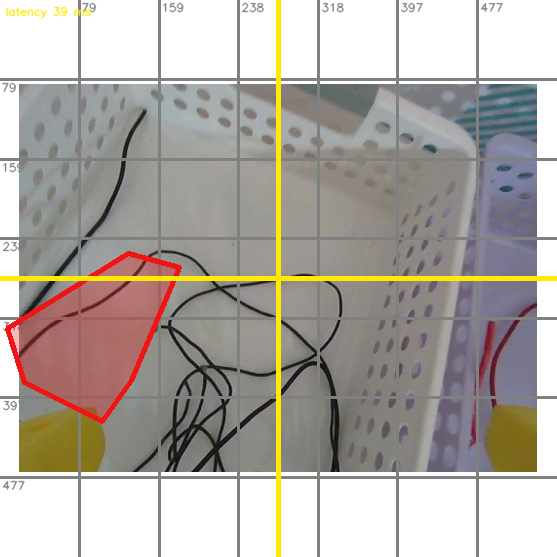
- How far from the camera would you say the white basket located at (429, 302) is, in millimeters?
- Around 187 mm.
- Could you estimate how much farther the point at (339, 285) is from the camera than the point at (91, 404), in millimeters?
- 44 mm.
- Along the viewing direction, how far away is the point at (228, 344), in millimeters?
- Maybe 229 mm.
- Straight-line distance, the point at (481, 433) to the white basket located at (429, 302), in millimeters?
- About 121 mm apart.
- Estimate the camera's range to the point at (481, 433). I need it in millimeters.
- Roughly 243 mm.
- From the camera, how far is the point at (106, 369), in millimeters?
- The depth is 213 mm.
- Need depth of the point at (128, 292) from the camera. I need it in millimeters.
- Maybe 225 mm.
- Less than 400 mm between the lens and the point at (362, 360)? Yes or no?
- yes
